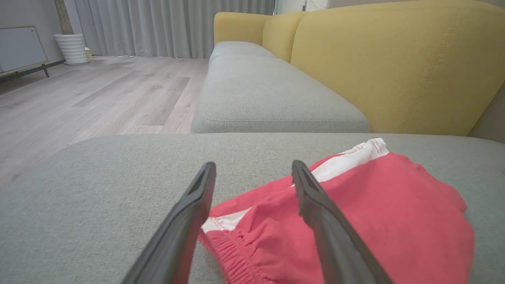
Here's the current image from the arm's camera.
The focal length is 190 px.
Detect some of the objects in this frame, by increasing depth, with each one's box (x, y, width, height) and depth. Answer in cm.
red shorts: [198, 138, 276, 146], 18.3 cm
yellow gray sofa: [0, 14, 505, 270], 20.6 cm
yellow gray sofa: [192, 0, 313, 136], 49.3 cm
white plant pot: [54, 34, 35, 31], 235.2 cm
gray curtain: [75, 0, 199, 58], 304.2 cm

